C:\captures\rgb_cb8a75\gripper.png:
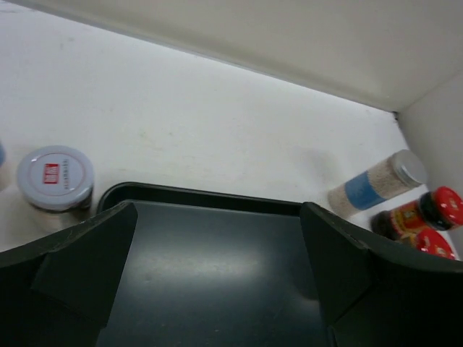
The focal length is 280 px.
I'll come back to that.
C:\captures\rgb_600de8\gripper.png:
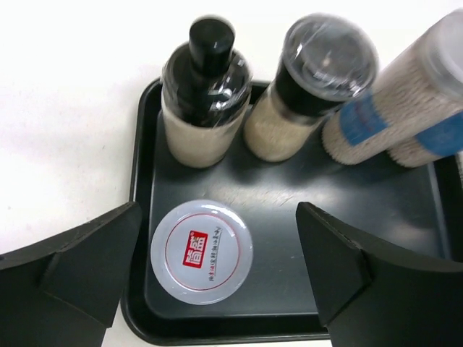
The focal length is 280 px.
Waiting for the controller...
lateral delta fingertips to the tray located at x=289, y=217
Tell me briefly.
Around 6.8cm to the right.

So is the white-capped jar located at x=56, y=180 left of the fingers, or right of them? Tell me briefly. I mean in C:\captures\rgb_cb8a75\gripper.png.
Easy: left.

